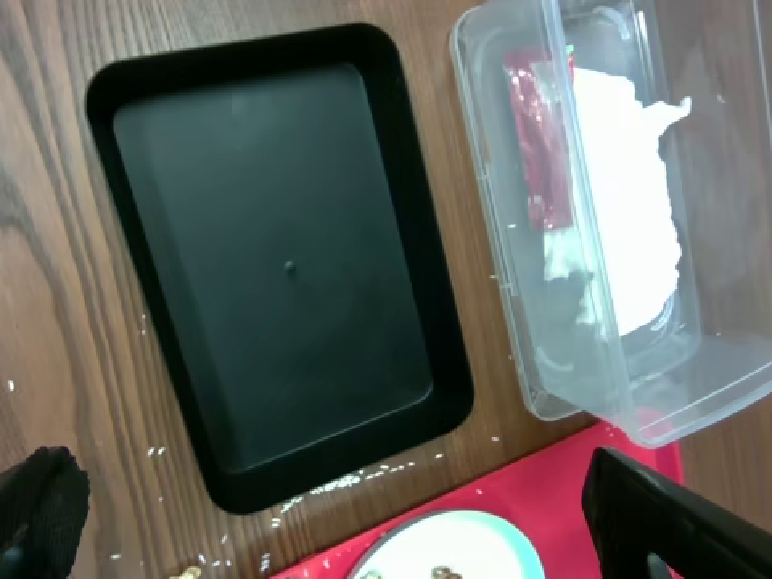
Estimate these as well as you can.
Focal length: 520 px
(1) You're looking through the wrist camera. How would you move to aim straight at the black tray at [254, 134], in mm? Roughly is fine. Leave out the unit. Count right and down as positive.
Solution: (-52, -14)
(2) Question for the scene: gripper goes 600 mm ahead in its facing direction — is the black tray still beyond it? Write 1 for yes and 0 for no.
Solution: 0
